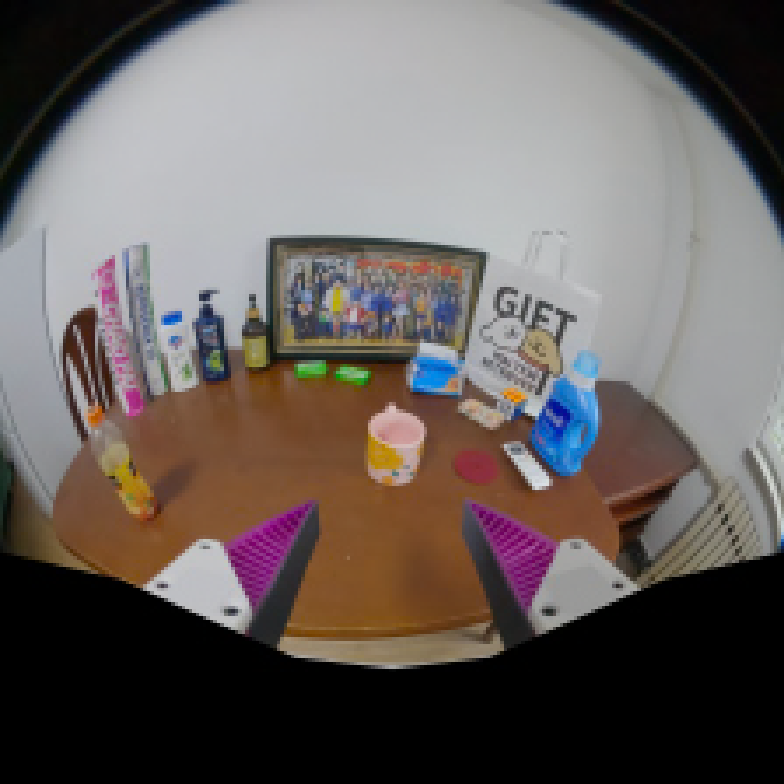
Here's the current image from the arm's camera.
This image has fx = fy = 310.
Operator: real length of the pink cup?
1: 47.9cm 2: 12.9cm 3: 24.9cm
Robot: 2: 12.9cm
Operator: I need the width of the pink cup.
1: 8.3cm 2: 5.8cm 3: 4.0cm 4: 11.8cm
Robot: 1: 8.3cm
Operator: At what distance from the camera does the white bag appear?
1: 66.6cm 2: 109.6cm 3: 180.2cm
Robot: 1: 66.6cm
